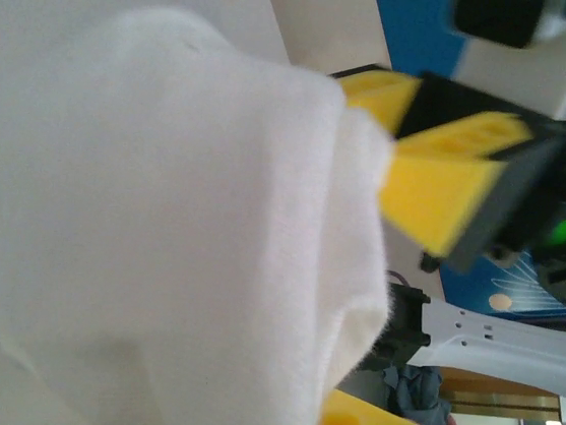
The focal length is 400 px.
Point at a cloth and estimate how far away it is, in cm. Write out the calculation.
Position in the image: (414, 397)
Opposite edges: (389, 405), (438, 397)
Size in the image = sqrt((438 - 389)^2 + (405 - 397)^2) = 50 px
Actual size ≈ 9.1 cm
Distance from the camera = focal length * actual size / size in the image = 400 * 9.1 / 50 = 72.8 cm
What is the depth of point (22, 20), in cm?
25.0
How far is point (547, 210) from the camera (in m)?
0.158
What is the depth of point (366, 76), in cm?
17.4
